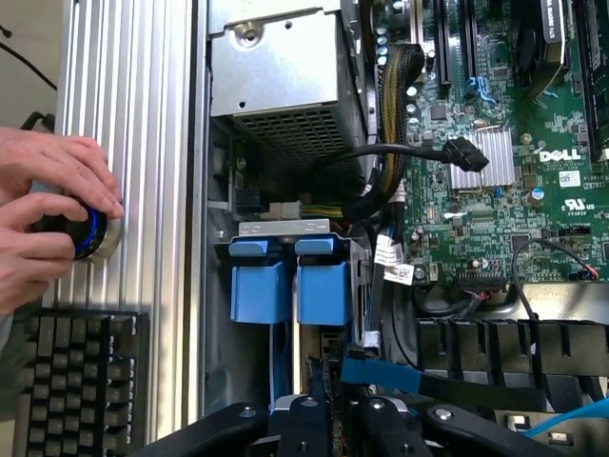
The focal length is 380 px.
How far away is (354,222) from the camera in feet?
0.811

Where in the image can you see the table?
[133,114]

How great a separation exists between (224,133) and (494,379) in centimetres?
19.7

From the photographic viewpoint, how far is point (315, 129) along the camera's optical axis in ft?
0.647

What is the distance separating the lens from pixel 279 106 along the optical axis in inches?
6.83

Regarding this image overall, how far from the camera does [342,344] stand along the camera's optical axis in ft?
0.554

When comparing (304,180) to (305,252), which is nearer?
(305,252)

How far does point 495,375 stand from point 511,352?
15 mm

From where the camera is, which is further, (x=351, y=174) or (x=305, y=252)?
(x=351, y=174)

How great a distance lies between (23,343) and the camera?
1.229 feet

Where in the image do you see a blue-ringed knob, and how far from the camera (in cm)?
(88,235), 36.3 cm

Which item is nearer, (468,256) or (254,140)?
(254,140)

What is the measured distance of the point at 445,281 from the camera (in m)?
0.285

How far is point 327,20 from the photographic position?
0.565 feet

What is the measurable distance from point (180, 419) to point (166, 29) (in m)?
0.402

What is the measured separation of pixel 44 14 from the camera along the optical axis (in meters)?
1.634

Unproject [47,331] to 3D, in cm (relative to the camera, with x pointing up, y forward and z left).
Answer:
(-9.5, 35.4, 24.5)

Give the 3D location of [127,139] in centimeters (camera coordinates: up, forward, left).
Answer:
(10.1, 40.1, 18.9)

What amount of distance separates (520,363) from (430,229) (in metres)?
0.118
